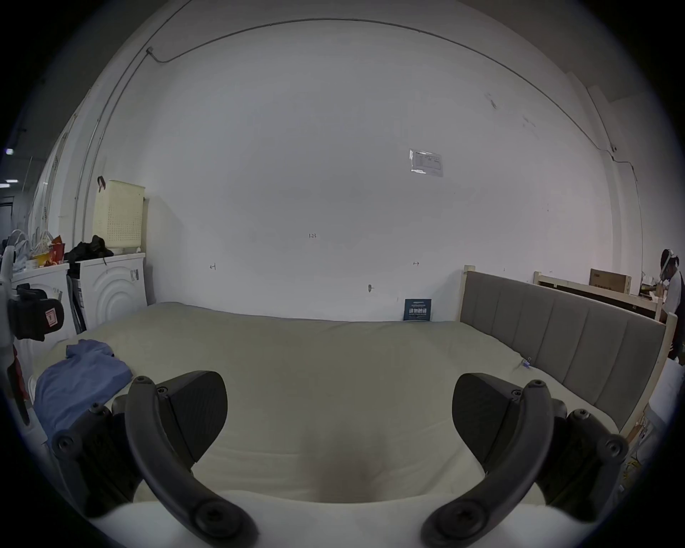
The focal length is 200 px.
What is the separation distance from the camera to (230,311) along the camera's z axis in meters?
1.143

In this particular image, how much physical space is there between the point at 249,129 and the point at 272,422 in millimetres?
1501

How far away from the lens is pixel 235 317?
1.018 metres

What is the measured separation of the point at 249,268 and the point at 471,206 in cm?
146.4

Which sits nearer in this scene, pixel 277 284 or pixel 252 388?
pixel 252 388

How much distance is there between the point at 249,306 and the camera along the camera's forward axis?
45.04 inches

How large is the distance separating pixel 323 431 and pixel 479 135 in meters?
1.881

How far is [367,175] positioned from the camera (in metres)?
1.080

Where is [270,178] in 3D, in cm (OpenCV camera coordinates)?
(-42.8, -56.9, 106.2)

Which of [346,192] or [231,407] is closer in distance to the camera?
[231,407]

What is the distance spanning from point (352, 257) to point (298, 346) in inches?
22.90

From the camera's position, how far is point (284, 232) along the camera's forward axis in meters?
1.104

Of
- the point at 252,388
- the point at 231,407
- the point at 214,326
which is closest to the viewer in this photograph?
the point at 231,407

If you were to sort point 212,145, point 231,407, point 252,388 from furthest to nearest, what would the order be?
point 212,145 → point 252,388 → point 231,407

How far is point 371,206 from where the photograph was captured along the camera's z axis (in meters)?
1.104

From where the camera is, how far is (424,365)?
63.2cm

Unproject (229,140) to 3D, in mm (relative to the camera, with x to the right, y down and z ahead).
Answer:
(-744, -883, 1012)

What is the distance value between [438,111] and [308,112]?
90.7 cm

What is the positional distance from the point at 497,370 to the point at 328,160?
1.290 meters

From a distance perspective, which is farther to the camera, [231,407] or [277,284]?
[277,284]

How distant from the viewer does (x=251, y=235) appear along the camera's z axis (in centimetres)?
109.9

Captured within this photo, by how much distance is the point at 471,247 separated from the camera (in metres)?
1.149

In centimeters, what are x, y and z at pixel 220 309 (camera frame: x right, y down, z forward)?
(-78.7, 22.4, 114.1)
